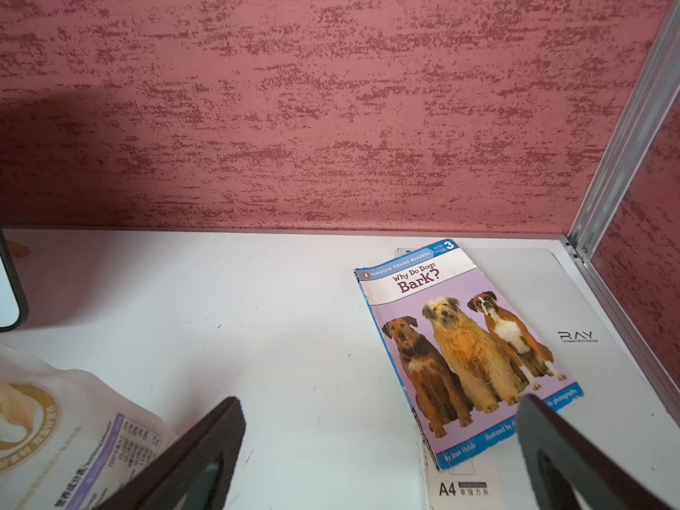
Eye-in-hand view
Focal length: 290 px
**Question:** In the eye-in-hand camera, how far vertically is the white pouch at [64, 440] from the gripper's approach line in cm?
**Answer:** 8.0 cm down.

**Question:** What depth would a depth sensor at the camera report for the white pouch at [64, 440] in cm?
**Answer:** 16.8 cm.

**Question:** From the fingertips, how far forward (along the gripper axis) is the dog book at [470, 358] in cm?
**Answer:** 15.5 cm.

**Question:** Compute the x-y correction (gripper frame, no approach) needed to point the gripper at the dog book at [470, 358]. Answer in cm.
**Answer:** 9.5 cm right, 13.6 cm down.

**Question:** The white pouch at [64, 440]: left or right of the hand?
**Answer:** Left.

